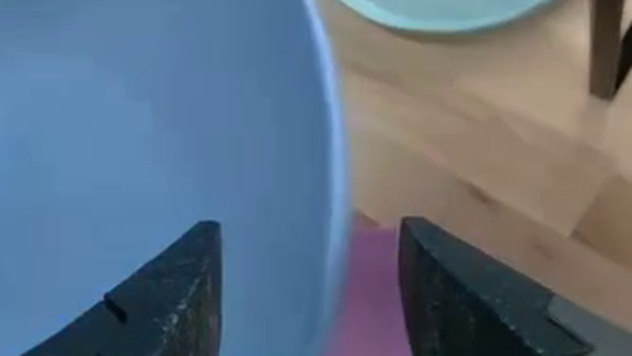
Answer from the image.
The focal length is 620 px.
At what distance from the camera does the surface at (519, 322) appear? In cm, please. 7.2 centimetres
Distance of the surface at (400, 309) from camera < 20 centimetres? no
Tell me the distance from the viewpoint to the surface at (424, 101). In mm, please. 345 millimetres
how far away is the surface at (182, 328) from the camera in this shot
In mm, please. 69 millimetres
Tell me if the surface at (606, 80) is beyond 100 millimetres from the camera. yes
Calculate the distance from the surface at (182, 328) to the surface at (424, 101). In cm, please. 29.2 centimetres
